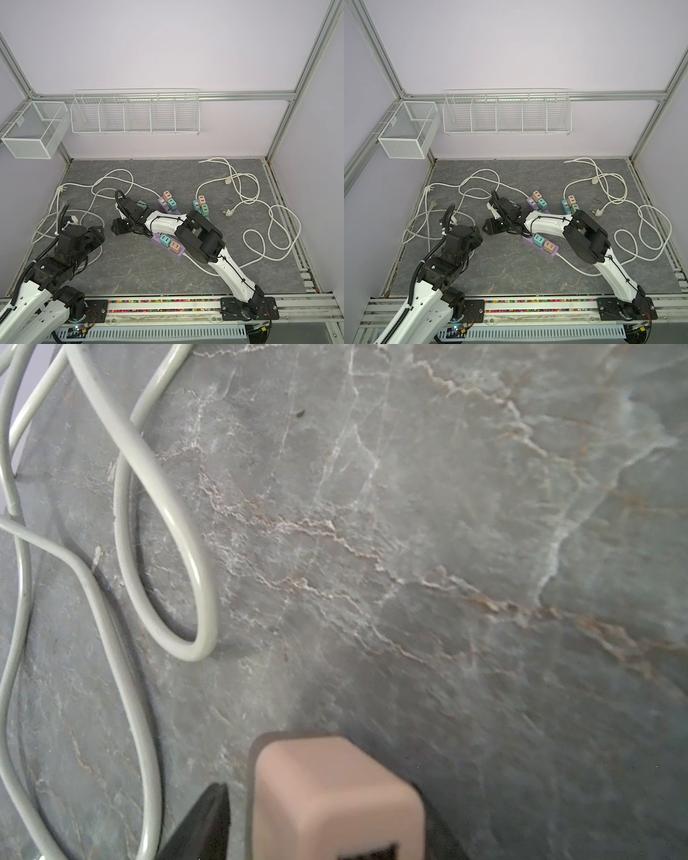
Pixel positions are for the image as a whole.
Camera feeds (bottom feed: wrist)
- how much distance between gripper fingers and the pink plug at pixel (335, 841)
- Roughly 3.2 cm.
